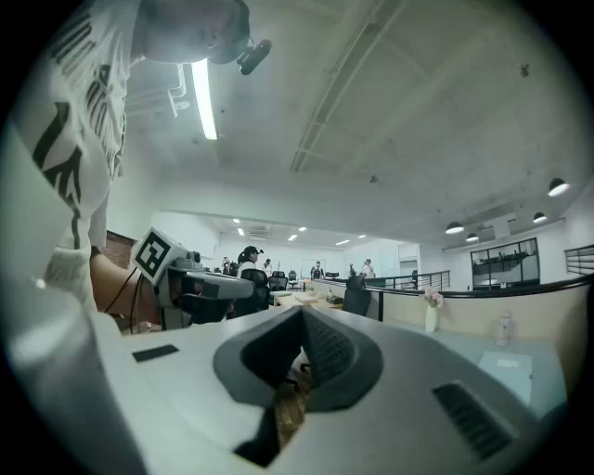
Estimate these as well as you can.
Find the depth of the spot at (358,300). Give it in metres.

1.29 m

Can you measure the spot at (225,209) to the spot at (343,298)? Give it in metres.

2.63 m

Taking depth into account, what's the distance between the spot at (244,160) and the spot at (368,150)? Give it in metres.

2.58 m

